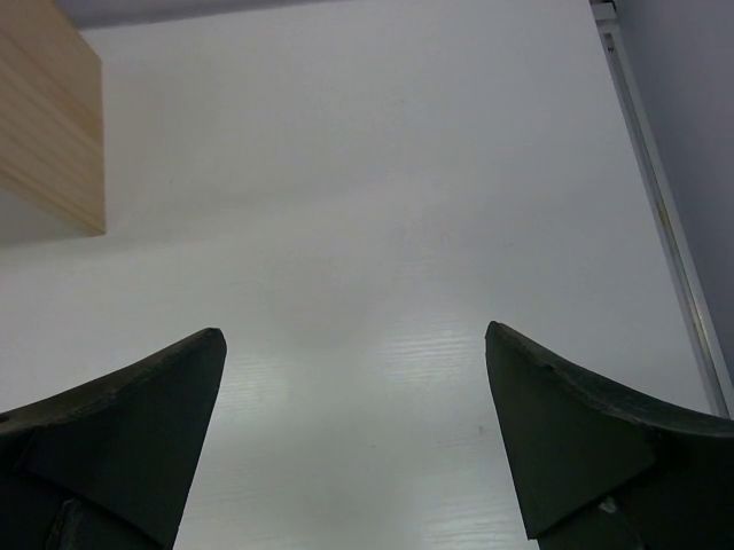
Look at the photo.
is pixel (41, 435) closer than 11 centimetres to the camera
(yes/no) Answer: Yes
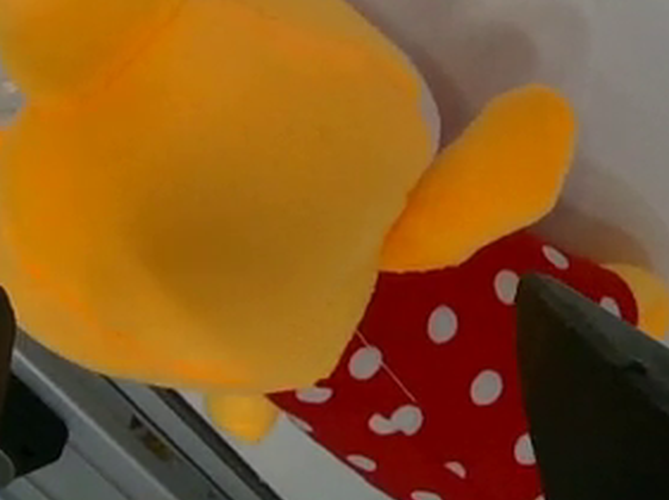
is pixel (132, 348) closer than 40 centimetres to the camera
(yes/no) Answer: Yes
